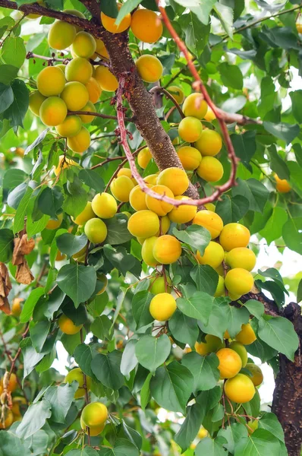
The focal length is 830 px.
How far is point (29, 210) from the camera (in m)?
1.323
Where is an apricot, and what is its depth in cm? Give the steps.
Location: (146, 26)
Edges: (136, 11), (156, 40)
Size in the image = √((156 - 136)² + (40 - 11)²) = 35 px
True size ≈ 5.3 cm
Depth = focal length × true size / size in the image = 830 × 5.3 / 35 = 125.7 cm
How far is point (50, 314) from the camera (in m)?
1.305
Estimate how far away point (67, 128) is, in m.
1.284
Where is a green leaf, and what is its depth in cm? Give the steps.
Location: (172, 387)
Edges: (171, 410), (173, 361)
Size in the image = √((173 - 171)² + (410 - 361)²) = 49 px
True size ≈ 6.7 cm
Depth = focal length × true size / size in the image = 830 × 6.7 / 49 = 113.5 cm
